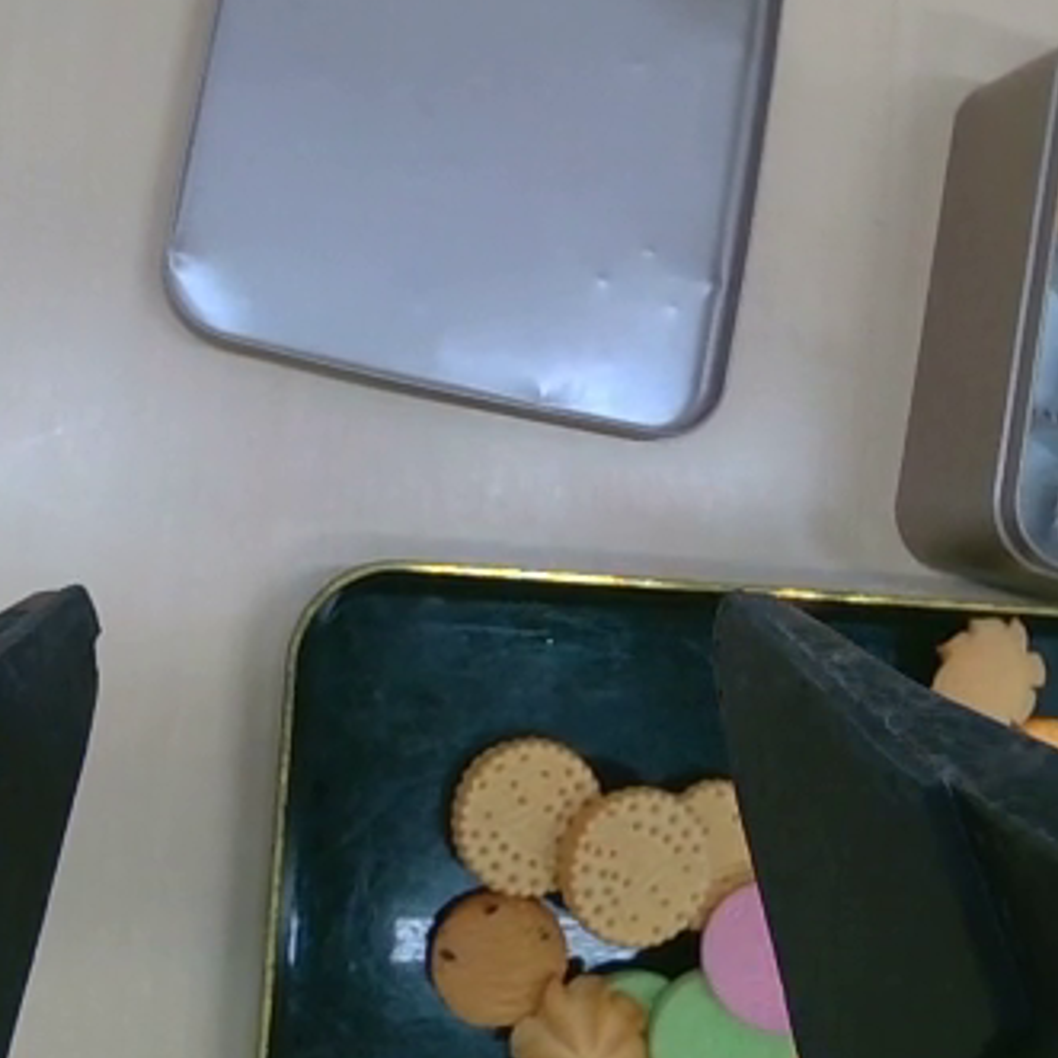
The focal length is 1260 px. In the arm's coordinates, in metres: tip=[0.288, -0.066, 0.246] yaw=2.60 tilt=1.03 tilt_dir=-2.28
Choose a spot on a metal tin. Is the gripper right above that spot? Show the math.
Metal tin: at (973, 305)
Where the gripper would land: (226, 625)
Gap right in the picture ≈ 0.246 m
Gap up in the picture ≈ 0.105 m
Picture right, in the arm's axes = (cos(yaw), sin(yaw)) = (cos(2.60), sin(2.60)) = (-0.857, 0.516)
Picture up, in the arm's axes = (-sin(yaw), cos(yaw)) = (-0.516, -0.857)
Move = gap right * picture right + gap up * picture up = 0.246 * (-0.857, 0.516) + 0.105 * (-0.516, -0.857) = (-0.265, 0.037) m
Target = tip + move = (0.288, -0.066) + (-0.265, 0.037) = (0.023, -0.029) m
Distance to move = sqrt((-0.265)^2 + 0.037^2) = 0.268 m
Lined up (within 0.02 m)? 0.268 >= 0.02, so no
